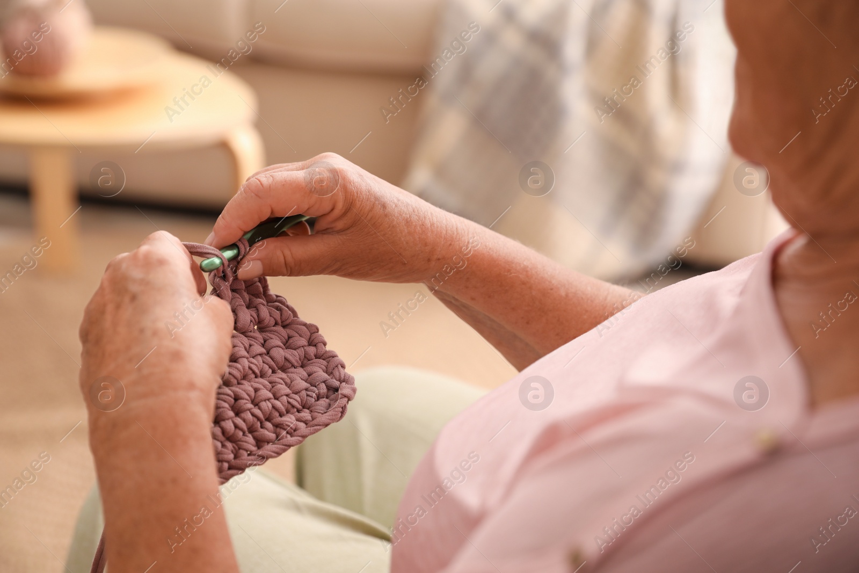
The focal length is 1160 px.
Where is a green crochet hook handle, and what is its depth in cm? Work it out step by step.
Location: (253, 238)
Opposite edges: (200, 268), (306, 215)
Apparent span = √((306 − 200)² + (268 − 215)²) = 119 px
Actual span ≈ 7.0 cm
Depth = focal length × actual span ÷ apparent span = 1160 × 7.0 ÷ 119 = 68.2 cm
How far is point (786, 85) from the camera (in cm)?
50.7
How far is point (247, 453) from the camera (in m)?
0.631
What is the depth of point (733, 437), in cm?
49.9
